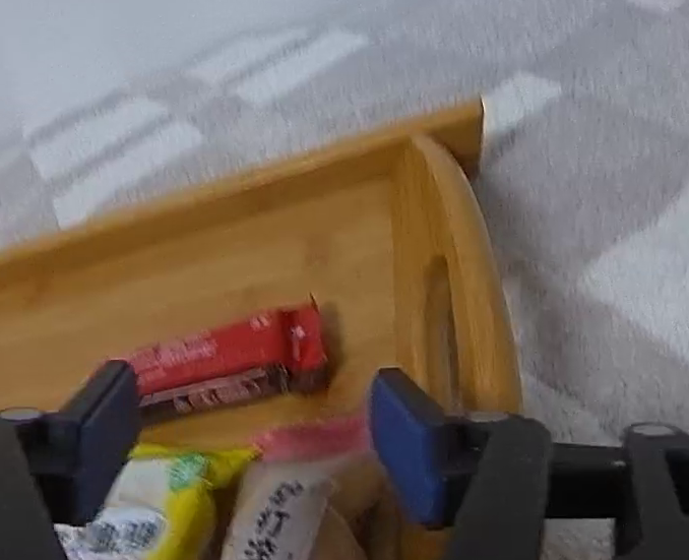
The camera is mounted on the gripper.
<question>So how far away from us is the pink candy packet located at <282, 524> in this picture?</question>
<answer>17.4 centimeters.</answer>
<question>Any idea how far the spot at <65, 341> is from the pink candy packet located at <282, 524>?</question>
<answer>16.3 centimeters.</answer>
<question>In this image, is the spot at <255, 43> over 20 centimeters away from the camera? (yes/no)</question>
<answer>Yes.</answer>
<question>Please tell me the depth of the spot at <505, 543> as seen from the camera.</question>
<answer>7.1 centimeters.</answer>
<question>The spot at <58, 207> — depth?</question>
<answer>42.0 centimeters.</answer>
